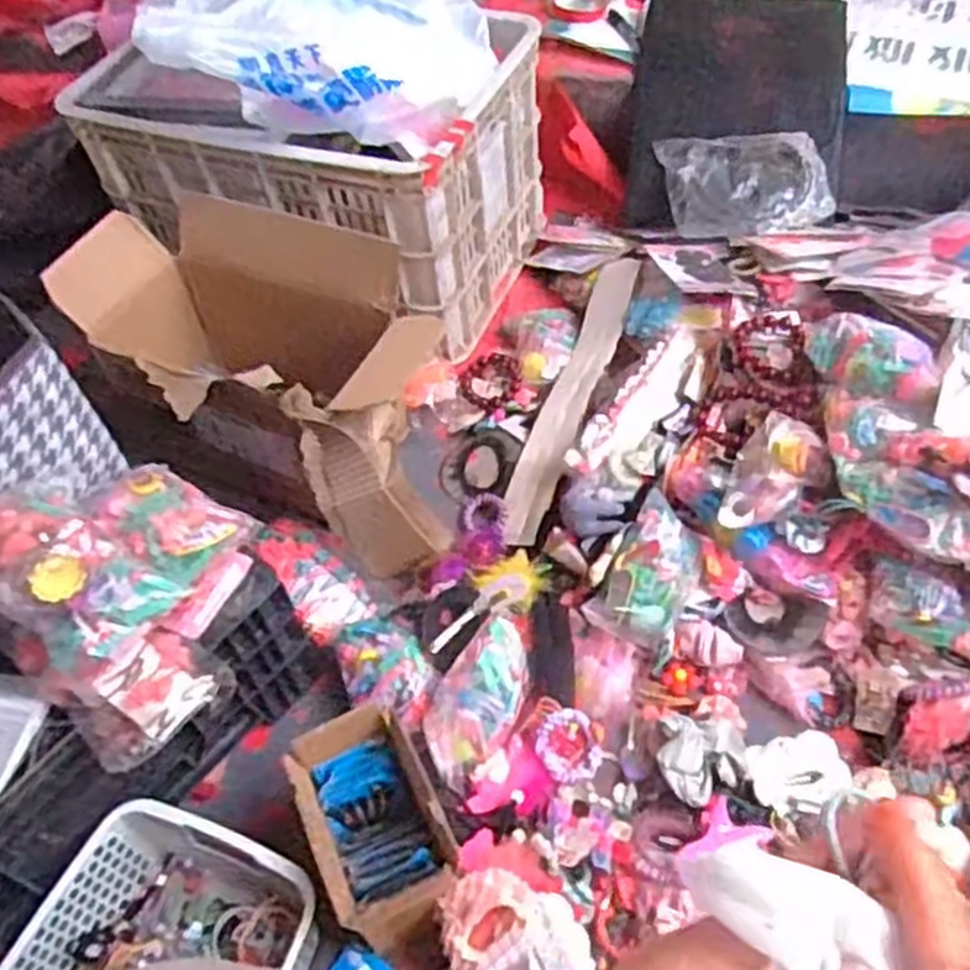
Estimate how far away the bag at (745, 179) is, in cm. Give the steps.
Opposite edges: (665, 190), (830, 181)
Real size ≈ 21.2 cm
Size in pixels = √((830 - 665)² + (190 - 181)²) = 165 px
Focal length ≈ 900 px
Distance from the camera = focal length × real size / size in pixels = 900 × 21.2 / 165 = 115.6 cm
